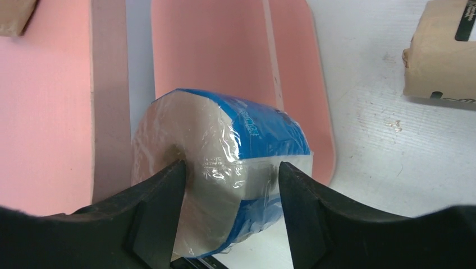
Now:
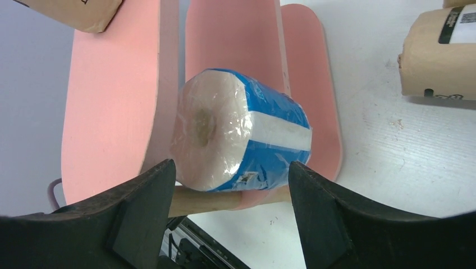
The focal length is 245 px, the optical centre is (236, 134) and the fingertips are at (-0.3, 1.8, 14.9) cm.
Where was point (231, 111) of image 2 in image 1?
[215, 154]
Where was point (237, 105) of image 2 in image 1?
[222, 147]
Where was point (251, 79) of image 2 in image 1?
[238, 104]
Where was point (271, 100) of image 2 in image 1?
[267, 133]
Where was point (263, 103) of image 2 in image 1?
[258, 143]
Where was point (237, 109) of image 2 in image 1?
[224, 154]
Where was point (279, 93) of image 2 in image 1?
[273, 111]
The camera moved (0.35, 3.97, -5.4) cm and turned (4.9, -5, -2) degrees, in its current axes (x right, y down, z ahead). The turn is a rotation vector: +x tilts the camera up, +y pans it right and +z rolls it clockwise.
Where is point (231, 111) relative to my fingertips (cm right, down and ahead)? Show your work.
Same point in image 1: (215, 154)
Lens distortion: small
With the camera's turn undone = (215, 154) rotated by (-4.9, 5, 2) degrees = (235, 175)
Disparity in y = 175 - 111 = 64 px
Pixels from centre = 175 - 134 = 41 px
Depth = (focal length * move down - pixels from centre * move ahead) / disparity = (245 * 3.97 - 41 * (-5.4)) / 64 = (972.65 - (-221.4)) / 64 = 1194.05 / 64 = 18.7 cm
Right of the camera = (x - centre x) * depth / focal length = (231 - 236) * 18.7 / 245 = -0.4 cm
Down from the camera = (y - centre y) * depth / focal length = (111 - 134) * 18.7 / 245 = -1.8 cm
From the fingertips = (right, down, depth) - fingertips = (-0.4, -1.8, 18.7) - (-0.3, 1.8, 14.9) = (-0.1, -3.6, 3.8) cm
If I closed now, would that point be between the fingertips? no
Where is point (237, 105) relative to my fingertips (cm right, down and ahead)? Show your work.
Same point in image 1: (222, 147)
Lens distortion: small
With the camera's turn undone = (222, 147) rotated by (-4.9, 5, 2) degrees = (243, 168)
Disparity in y = 168 - 105 = 63 px
Pixels from centre = 168 - 134 = 34 px
Depth = (focal length * move down - pixels from centre * move ahead) / disparity = (245 * 3.97 - 34 * (-5.4)) / 63 = (972.65 - (-183.6)) / 63 = 1156.25 / 63 = 18.4 cm
Right of the camera = (x - centre x) * depth / focal length = (237 - 236) * 18.4 / 245 = 0.1 cm
Down from the camera = (y - centre y) * depth / focal length = (105 - 134) * 18.4 / 245 = -2.2 cm
From the fingertips = (right, down, depth) - fingertips = (0.1, -2.2, 18.4) - (-0.3, 1.8, 14.9) = (0.4, -4.0, 3.5) cm
If I closed now, would that point be between the fingertips? no
